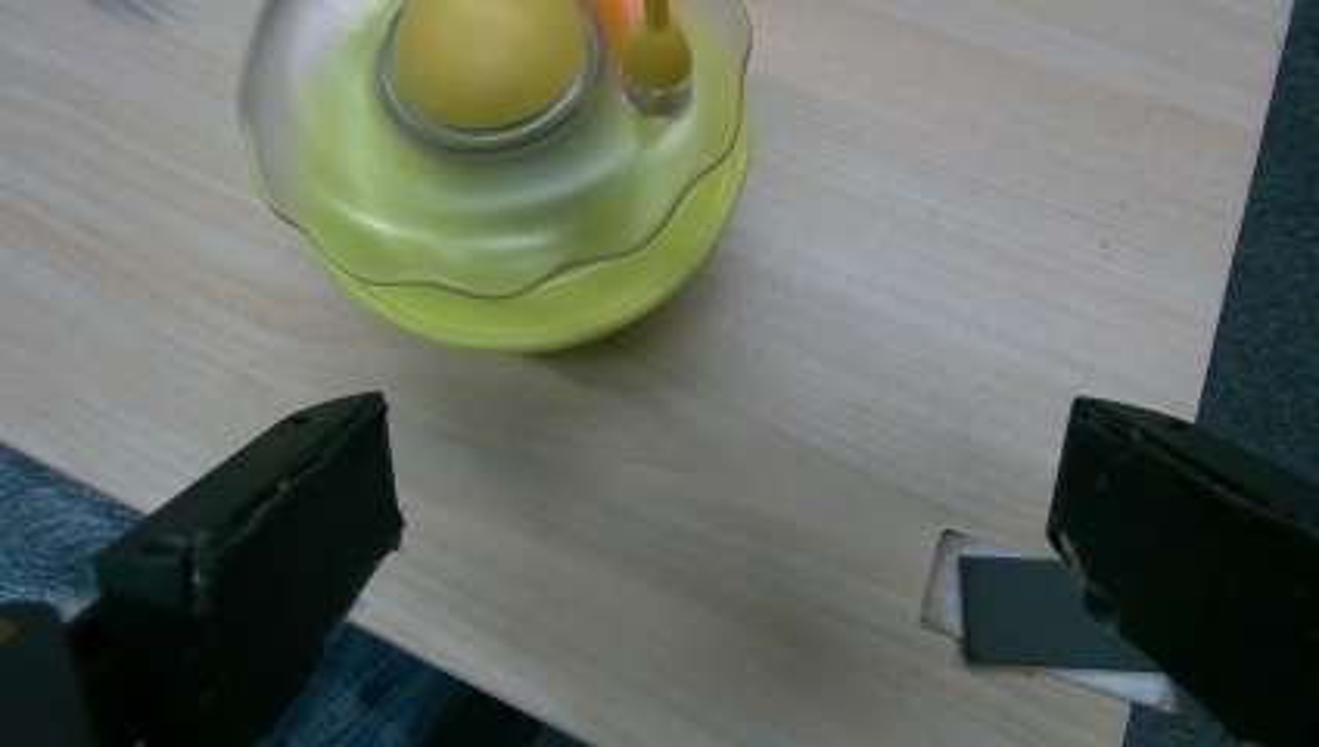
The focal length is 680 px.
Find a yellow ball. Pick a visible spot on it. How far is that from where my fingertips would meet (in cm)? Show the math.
Where the fingertips would meet: at (711, 412), depth ≈ 11.2 cm
Yellow ball: at (486, 54), depth ≈ 10.1 cm
Forward = object depth - fingertip depth = 10.1 - 11.2 = -1.1 cm
Right of the fingertips ≈ -3.5 cm
Down from the fingertips ≈ -5.4 cm
Distance = √(forward² + right² + down²) = √((-1.1)² + (-3.5)² + (-5.4)²) = 6.5 cm
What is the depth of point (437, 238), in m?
0.101
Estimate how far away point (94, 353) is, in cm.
15.7
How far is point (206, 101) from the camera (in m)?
0.176
